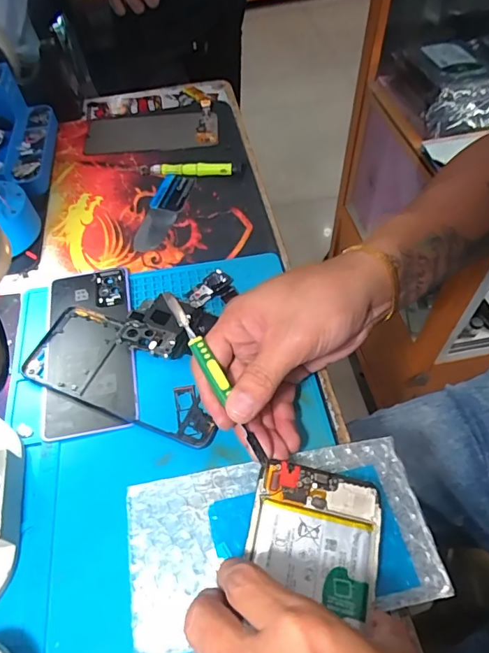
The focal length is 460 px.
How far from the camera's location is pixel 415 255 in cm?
31.1

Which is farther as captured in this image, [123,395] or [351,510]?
[123,395]

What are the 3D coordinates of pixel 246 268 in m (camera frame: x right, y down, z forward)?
(0.002, -0.052, 0.409)

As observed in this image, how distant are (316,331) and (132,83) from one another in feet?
2.066

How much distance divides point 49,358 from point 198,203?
0.701 feet

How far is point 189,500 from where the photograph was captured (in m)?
0.284

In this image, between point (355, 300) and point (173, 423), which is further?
point (173, 423)

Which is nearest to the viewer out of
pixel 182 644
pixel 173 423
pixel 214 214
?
pixel 182 644

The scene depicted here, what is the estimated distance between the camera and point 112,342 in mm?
360

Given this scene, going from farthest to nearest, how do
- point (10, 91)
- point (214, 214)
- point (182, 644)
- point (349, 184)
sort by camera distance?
point (349, 184) → point (10, 91) → point (214, 214) → point (182, 644)

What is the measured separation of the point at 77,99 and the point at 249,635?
607 mm

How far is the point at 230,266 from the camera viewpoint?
1.346 feet

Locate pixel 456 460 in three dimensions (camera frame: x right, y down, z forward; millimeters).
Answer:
(203, 129, 446)

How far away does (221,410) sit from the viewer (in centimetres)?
27.2

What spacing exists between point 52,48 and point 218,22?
35.3cm

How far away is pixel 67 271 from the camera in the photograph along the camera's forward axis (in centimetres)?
41.4

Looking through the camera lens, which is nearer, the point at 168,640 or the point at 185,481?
the point at 168,640

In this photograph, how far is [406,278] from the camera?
30.8cm

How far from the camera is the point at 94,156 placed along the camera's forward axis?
514 mm

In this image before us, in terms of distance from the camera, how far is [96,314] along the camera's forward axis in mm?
374

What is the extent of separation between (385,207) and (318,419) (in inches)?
28.81

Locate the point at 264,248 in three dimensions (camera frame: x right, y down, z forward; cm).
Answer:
(1.8, -7.2, 42.6)

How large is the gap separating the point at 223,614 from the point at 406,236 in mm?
245
